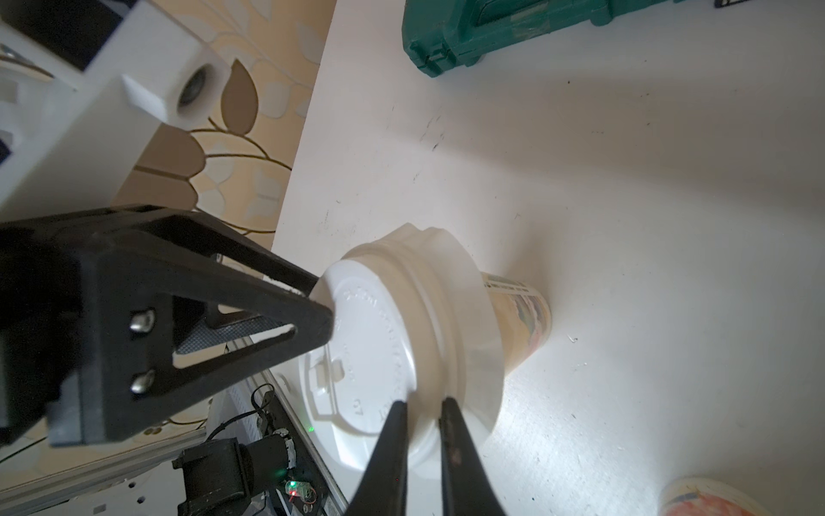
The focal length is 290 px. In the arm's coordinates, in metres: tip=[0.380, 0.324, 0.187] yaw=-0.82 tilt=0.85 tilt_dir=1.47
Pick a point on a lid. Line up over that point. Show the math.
Lid: pixel (369, 340)
Going straight down, the gripper lands at: (424, 415)
Gap right in the image ≈ -0.024 m
Gap up in the image ≈ 0.021 m
Image right, in the arm's axes = (cos(yaw), sin(yaw)) = (cos(-0.82), sin(-0.82)) = (0.682, -0.731)
Image up, in the arm's axes = (-sin(yaw), cos(yaw)) = (0.731, 0.682)
Move = gap right · image right + gap up · image up = -0.024 · (0.682, -0.731) + 0.021 · (0.731, 0.682) = (-0.001, 0.032) m
Target = tip + move = (0.380, 0.324) + (-0.001, 0.032) = (0.379, 0.356) m
Distance to move = √((-0.001)² + 0.032²) = 0.032 m
Lined up to begin with (within 0.02 m)? 0.032 ≥ 0.02, so no
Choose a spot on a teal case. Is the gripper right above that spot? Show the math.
Teal case: pixel (514, 30)
Going straight down, the gripper lands at: (424, 415)
Gap right in the image ≈ -0.011 m (measured parallel to the ground, though from here the point appears right of the landing spot)
Gap up in the image ≈ 0.252 m
Image right, in the arm's axes = (cos(yaw), sin(yaw)) = (cos(-0.82), sin(-0.82)) = (0.682, -0.731)
Image up, in the arm's axes = (-sin(yaw), cos(yaw)) = (0.731, 0.682)
Move = gap right · image right + gap up · image up = -0.011 · (0.682, -0.731) + 0.252 · (0.731, 0.682) = (0.177, 0.180) m
Target = tip + move = (0.380, 0.324) + (0.177, 0.180) = (0.557, 0.504) m
Distance to move = √(0.177² + 0.180²) = 0.252 m
Lined up (within 0.02 m)? 0.252 ≥ 0.02, so no
